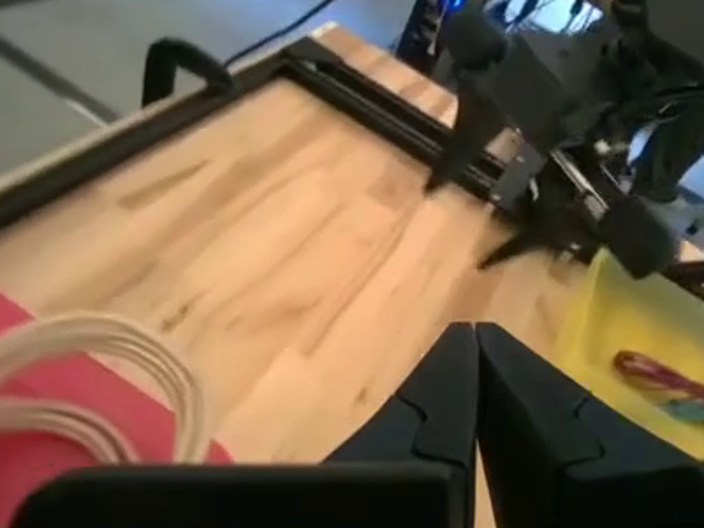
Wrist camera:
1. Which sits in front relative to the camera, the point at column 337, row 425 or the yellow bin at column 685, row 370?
the point at column 337, row 425
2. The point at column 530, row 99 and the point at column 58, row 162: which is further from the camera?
the point at column 58, row 162
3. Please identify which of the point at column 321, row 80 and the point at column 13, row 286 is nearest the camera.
the point at column 13, row 286
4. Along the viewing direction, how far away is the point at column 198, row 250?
51.5 centimetres
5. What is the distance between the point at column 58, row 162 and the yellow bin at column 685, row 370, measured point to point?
64.6 centimetres
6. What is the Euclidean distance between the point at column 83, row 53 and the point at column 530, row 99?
213.0 centimetres
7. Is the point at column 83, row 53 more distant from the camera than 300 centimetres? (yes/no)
no
